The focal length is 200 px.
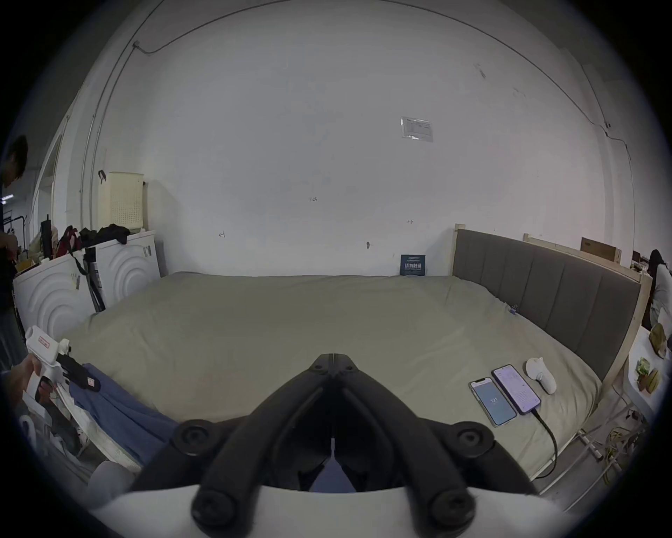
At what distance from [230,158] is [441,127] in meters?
1.446

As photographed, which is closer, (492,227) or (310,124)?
(310,124)

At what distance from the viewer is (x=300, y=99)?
97.7 centimetres

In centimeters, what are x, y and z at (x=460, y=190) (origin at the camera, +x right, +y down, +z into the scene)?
(85.5, -54.2, 113.1)

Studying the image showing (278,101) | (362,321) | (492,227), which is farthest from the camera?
(492,227)

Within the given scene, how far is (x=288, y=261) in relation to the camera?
125.5 cm

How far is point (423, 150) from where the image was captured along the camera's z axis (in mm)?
1067

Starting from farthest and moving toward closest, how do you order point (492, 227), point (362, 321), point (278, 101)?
1. point (492, 227)
2. point (278, 101)
3. point (362, 321)

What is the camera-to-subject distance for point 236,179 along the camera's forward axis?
1113 mm

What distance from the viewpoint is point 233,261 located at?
4.111ft

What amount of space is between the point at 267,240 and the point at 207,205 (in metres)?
0.528

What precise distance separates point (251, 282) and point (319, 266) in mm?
434

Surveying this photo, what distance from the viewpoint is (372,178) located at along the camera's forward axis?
1.125 meters

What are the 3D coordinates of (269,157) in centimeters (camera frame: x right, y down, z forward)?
(-41.8, -70.6, 108.4)

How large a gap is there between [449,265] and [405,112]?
1088 millimetres

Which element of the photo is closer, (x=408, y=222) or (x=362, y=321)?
(x=362, y=321)

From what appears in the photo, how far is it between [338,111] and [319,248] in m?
0.909

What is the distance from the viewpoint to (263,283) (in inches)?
40.92

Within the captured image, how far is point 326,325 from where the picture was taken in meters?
0.645

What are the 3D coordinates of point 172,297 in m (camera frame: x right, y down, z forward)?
(-0.821, 0.143, 0.771)

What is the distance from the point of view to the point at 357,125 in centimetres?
103.3

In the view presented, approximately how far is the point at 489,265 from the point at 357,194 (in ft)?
2.767

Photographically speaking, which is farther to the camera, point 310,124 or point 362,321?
point 310,124
